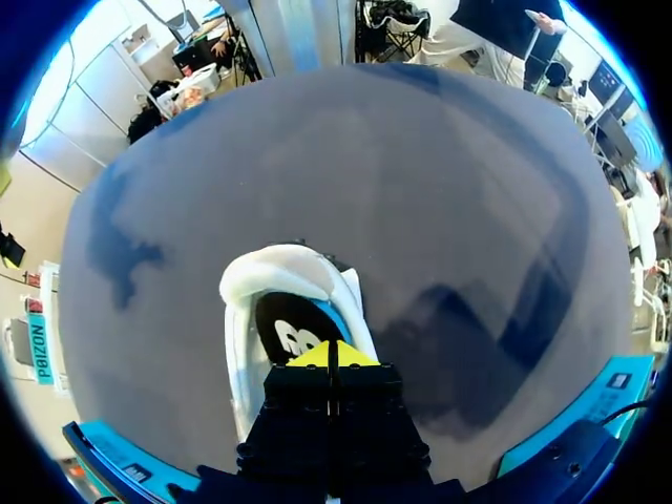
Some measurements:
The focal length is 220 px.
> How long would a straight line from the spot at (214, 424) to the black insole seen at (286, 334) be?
19.3cm
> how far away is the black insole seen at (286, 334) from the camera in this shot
11.9cm
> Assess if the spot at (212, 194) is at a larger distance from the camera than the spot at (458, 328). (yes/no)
yes
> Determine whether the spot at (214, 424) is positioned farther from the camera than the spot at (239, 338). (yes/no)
yes
